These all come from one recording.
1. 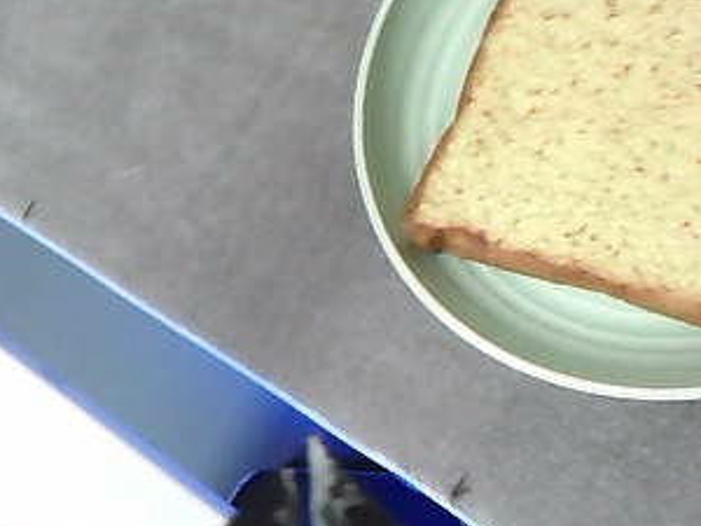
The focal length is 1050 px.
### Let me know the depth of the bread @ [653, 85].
32.6 cm.

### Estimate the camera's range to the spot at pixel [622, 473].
32.0 cm.

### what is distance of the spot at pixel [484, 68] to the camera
34.7 cm.

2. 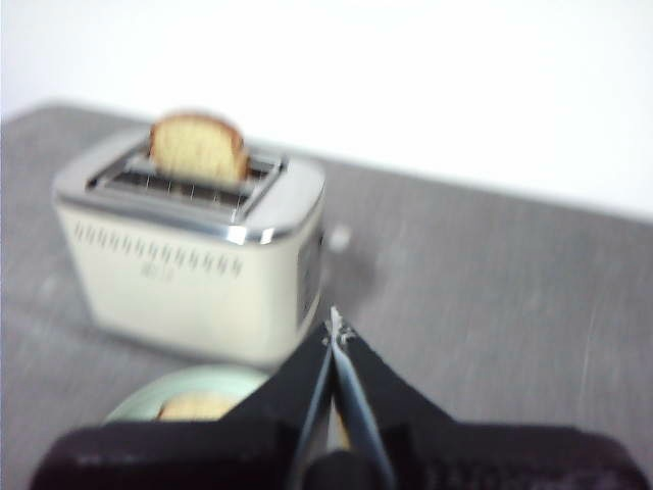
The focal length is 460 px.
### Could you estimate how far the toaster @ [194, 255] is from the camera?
40.1 cm.

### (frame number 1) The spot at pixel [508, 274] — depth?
34.0 cm.

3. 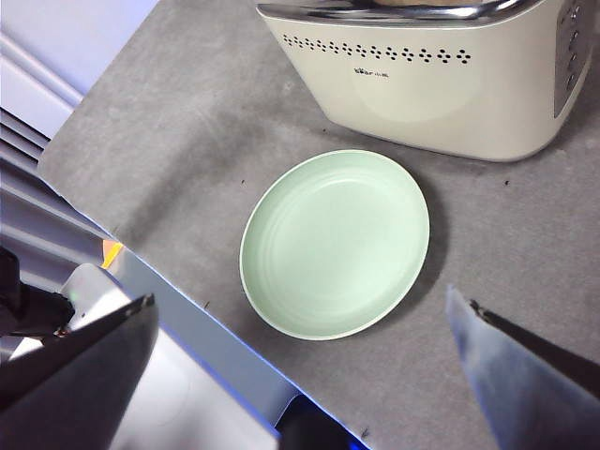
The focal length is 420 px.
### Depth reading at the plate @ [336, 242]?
42.7 cm.

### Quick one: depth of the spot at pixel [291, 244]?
45.3 cm.

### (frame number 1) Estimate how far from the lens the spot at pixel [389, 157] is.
36.2 cm.

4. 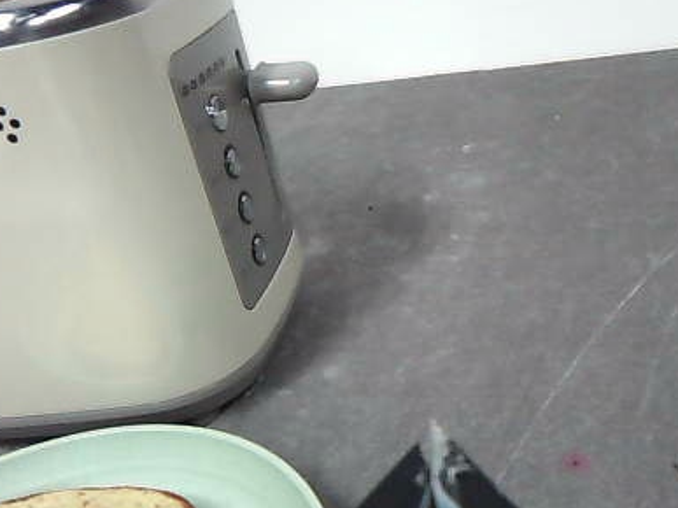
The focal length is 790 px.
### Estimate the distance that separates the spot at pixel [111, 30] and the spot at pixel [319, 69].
52.1 cm.

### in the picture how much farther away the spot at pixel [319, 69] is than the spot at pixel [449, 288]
37.1 cm.

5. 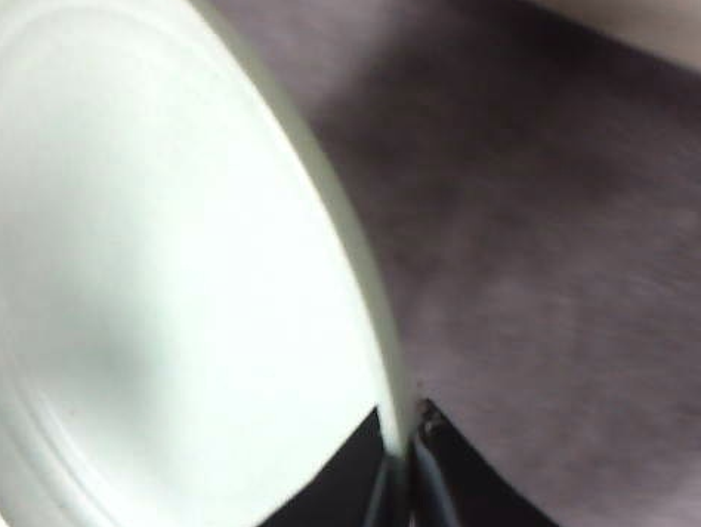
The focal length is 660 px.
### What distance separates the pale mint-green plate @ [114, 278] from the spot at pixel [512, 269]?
12.1 cm.

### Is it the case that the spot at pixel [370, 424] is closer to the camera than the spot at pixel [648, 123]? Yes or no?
Yes.

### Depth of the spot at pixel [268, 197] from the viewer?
13.9 cm.

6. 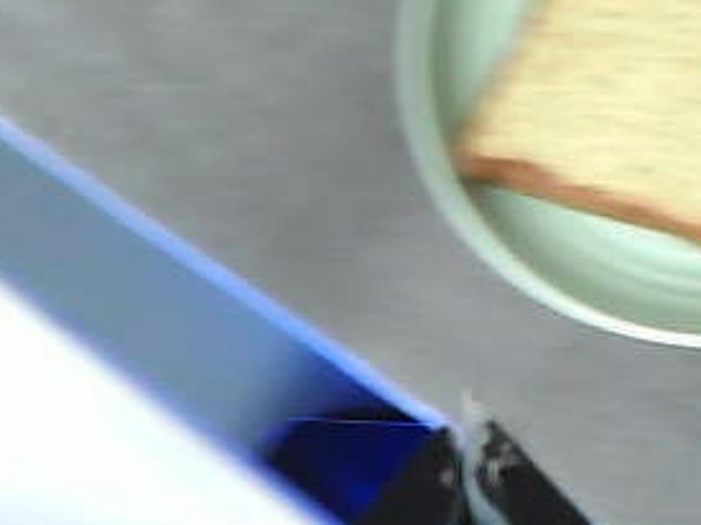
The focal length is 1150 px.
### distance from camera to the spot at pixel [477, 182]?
34.5 cm.

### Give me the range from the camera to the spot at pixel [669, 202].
31.0 cm.

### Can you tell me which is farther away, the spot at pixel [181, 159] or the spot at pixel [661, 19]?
The spot at pixel [181, 159].

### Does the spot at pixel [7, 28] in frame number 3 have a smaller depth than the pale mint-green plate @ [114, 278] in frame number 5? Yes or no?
No.

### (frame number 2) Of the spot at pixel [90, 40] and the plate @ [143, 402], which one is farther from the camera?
The spot at pixel [90, 40].

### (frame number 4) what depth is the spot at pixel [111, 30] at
28.0 cm.

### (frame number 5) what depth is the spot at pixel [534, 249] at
21.2 cm.

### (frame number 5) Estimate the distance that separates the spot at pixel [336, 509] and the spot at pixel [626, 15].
16.0 cm.

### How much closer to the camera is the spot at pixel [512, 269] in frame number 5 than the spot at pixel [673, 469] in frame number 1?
9.9 cm.

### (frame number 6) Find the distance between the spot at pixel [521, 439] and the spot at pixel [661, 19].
13.0 cm.

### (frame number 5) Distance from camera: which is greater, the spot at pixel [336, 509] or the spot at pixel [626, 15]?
The spot at pixel [626, 15].

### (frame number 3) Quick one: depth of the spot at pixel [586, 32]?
31.5 cm.

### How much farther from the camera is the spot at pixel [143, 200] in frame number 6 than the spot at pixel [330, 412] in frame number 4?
6.6 cm.

